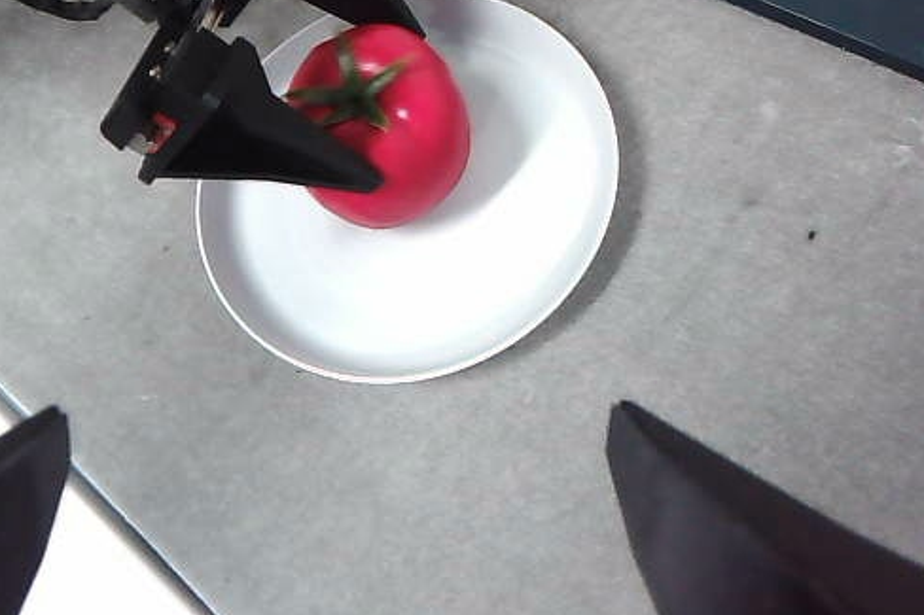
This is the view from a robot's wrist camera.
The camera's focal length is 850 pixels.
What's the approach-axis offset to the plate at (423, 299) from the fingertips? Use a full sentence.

The gripper's remaining advance to be level with the plate at (423, 299) is 22 centimetres.

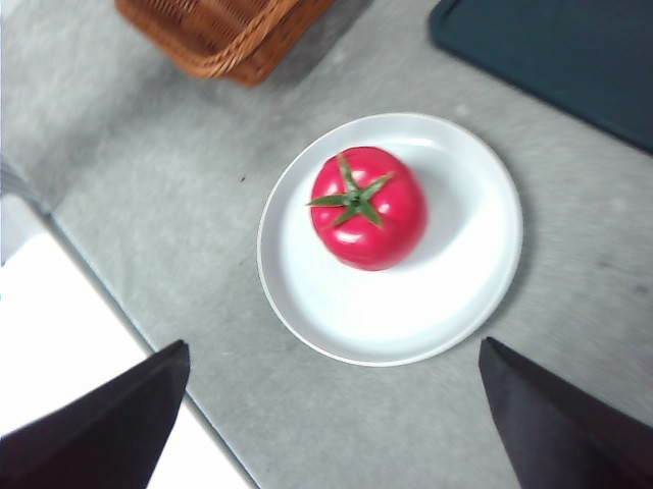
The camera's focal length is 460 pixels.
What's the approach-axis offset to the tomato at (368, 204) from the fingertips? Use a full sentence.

The gripper's remaining advance to be level with the tomato at (368, 204) is 16 centimetres.

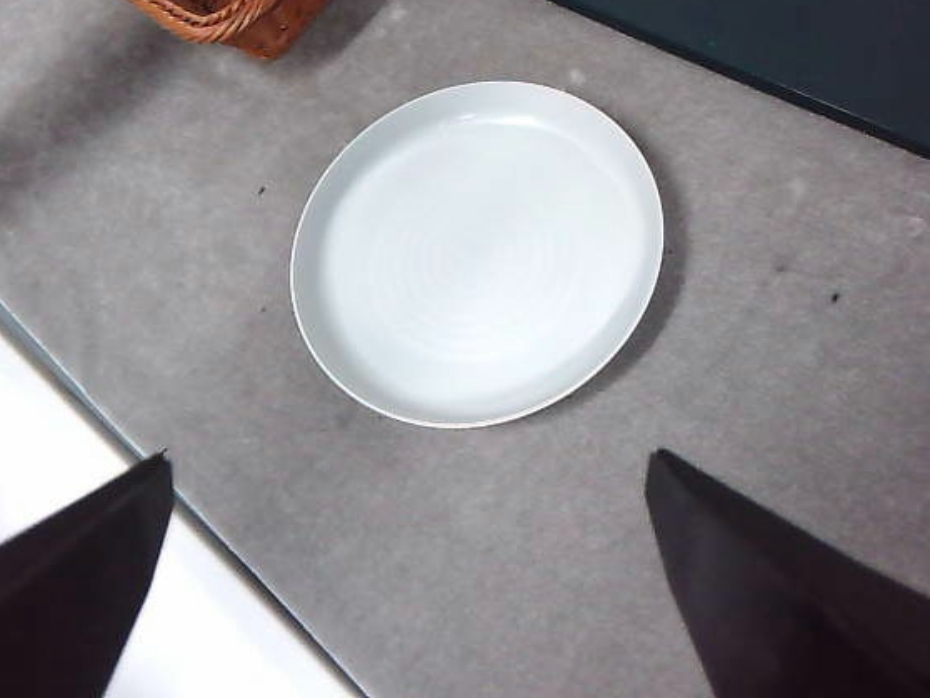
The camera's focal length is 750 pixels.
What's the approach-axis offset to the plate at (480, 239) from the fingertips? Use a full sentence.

The gripper's remaining advance to be level with the plate at (480, 239) is 26 centimetres.

